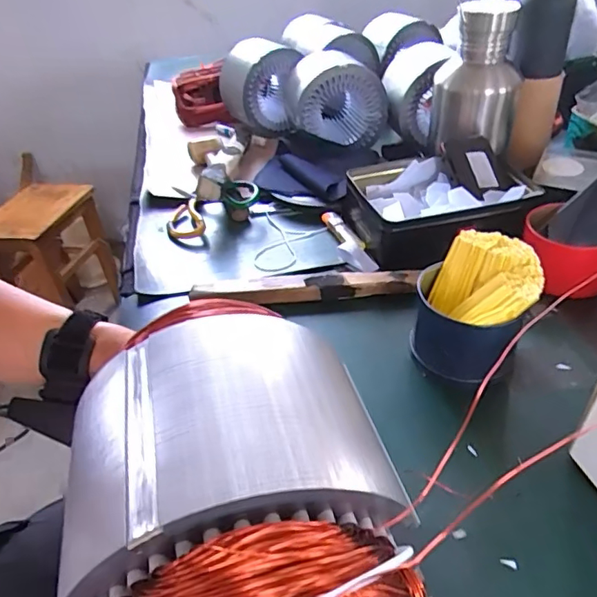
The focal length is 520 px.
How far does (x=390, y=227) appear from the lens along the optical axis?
59.4cm

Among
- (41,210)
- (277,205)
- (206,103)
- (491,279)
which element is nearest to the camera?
(491,279)

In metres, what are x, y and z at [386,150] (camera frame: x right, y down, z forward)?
(0.148, -0.247, 0.860)

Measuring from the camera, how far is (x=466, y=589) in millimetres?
338

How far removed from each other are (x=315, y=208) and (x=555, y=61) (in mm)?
426

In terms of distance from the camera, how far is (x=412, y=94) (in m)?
0.81

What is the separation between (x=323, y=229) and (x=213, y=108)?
511mm

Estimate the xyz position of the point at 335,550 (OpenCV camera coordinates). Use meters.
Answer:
(0.013, 0.086, 0.176)

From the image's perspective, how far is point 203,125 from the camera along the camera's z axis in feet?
3.43

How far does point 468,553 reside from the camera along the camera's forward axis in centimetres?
35.6

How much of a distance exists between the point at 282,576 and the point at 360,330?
40.5 centimetres

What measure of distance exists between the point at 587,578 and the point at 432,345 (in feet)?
0.68

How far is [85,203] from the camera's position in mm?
1620

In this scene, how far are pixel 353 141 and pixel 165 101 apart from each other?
60.4 centimetres

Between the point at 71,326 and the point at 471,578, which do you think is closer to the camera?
the point at 471,578

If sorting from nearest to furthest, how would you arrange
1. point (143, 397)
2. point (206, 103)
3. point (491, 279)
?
point (143, 397)
point (491, 279)
point (206, 103)

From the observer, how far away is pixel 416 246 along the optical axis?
655mm

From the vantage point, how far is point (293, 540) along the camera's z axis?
0.565 ft

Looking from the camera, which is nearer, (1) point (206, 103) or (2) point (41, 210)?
(1) point (206, 103)

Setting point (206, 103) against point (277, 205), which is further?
point (206, 103)

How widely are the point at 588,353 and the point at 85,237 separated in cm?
160.4

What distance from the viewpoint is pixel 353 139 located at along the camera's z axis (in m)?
0.88

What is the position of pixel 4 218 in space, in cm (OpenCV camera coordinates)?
(-88.5, -24.1, 155.7)
